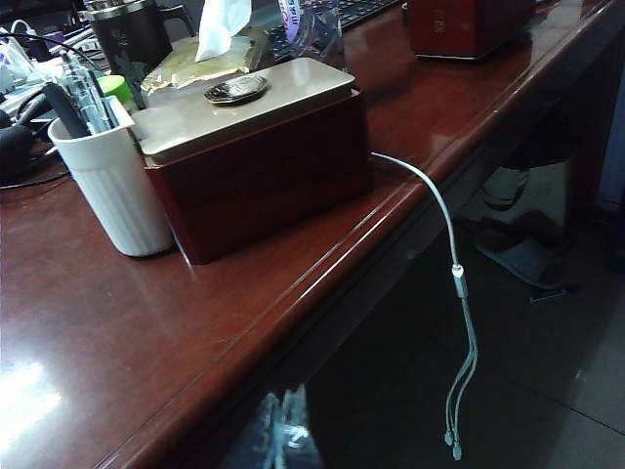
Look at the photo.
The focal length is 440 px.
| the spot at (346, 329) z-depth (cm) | 30.6 |
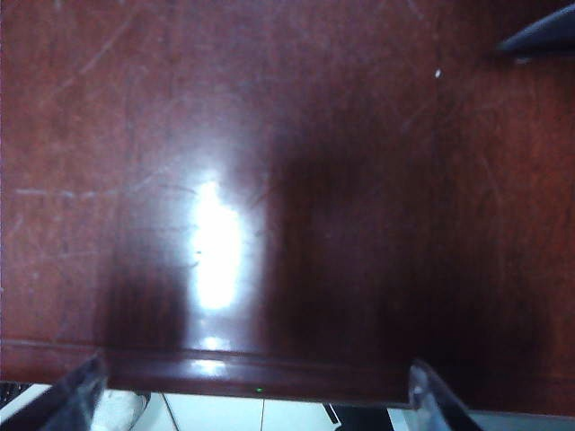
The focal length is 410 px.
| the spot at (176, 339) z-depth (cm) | 14.3 |
